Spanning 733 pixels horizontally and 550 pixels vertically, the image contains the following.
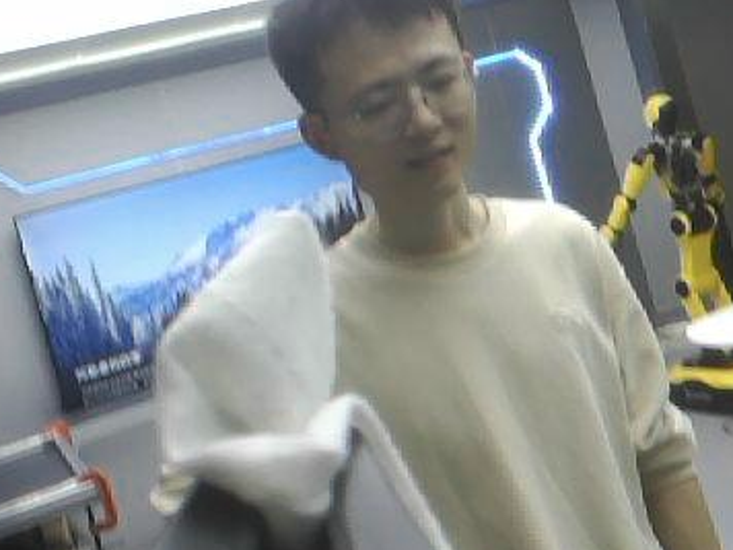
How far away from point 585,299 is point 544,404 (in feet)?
0.465

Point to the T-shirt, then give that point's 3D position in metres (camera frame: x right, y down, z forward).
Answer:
(246, 345), at (-0.013, 0.007, 0.108)

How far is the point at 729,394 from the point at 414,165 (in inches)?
169.19

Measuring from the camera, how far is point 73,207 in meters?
5.650

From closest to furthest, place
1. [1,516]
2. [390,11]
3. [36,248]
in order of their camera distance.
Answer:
[390,11] < [1,516] < [36,248]

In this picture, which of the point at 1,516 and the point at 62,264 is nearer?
the point at 1,516

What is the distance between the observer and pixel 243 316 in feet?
0.361

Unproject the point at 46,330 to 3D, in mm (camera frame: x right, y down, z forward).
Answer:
(-1776, 310, 5560)

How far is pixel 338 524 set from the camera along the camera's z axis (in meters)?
0.093

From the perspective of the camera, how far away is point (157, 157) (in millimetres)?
5818

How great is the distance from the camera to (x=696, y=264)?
17.308ft

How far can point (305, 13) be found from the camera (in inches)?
39.86

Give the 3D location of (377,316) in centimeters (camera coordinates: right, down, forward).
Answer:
(1.2, 4.4, 109.8)

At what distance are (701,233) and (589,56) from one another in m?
1.941

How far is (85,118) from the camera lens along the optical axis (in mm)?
5760

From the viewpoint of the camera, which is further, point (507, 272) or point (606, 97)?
point (606, 97)

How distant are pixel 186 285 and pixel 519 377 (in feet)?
15.891

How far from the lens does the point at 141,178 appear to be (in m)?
5.768
